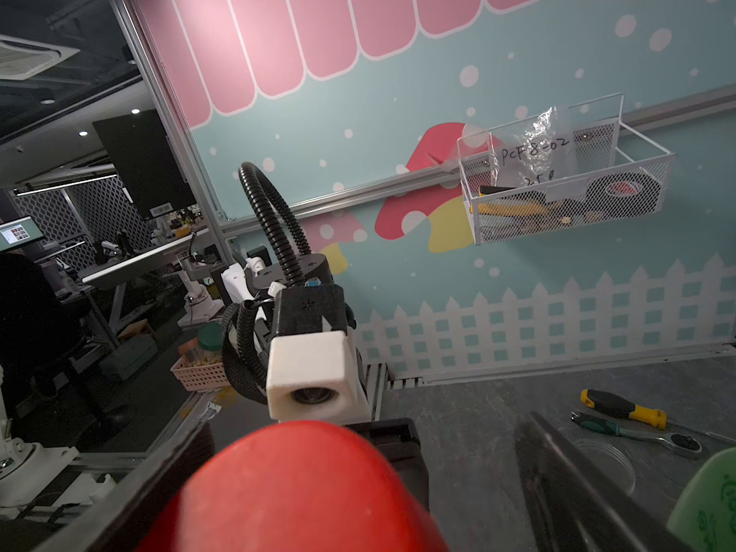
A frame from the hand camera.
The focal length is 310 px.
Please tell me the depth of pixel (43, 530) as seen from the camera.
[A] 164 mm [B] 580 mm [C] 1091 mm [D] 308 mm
[B] 580 mm
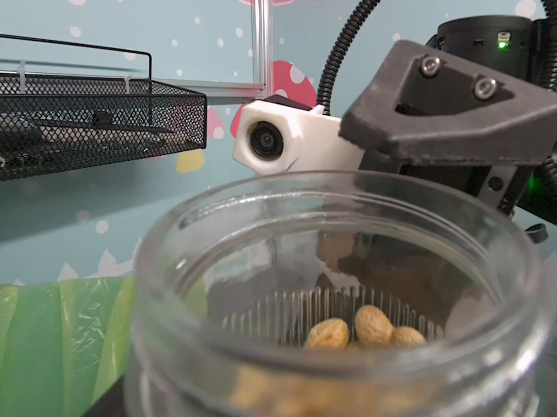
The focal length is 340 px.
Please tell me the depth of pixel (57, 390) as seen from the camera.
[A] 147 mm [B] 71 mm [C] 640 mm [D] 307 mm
[D] 307 mm
